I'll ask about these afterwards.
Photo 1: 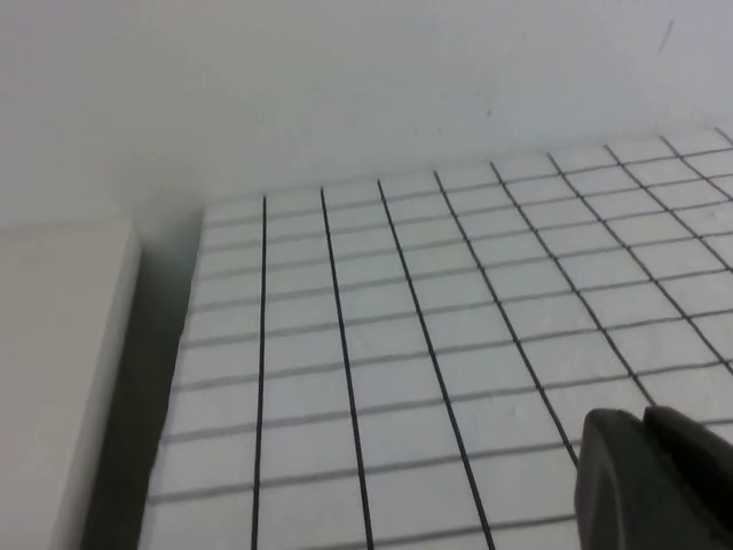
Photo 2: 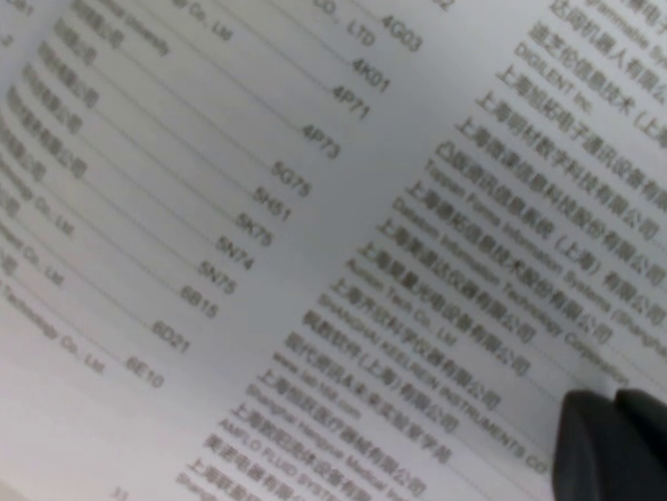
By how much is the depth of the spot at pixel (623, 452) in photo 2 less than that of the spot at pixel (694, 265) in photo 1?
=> 0.376 meters
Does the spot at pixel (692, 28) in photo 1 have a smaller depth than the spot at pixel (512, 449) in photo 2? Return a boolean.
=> false
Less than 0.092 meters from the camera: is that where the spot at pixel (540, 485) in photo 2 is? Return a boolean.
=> false
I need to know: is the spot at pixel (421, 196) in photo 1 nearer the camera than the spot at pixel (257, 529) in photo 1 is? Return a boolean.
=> false
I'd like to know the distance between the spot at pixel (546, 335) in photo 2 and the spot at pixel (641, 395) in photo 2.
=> 0.018 meters
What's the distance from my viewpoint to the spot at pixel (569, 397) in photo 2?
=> 0.116 meters
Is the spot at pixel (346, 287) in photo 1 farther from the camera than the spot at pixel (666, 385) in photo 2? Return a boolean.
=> true
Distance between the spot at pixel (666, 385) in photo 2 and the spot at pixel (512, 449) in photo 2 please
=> 0.028 meters
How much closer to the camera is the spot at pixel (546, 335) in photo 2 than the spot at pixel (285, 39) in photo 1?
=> 0.393 meters
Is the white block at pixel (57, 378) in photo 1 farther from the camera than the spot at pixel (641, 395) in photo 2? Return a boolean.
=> true
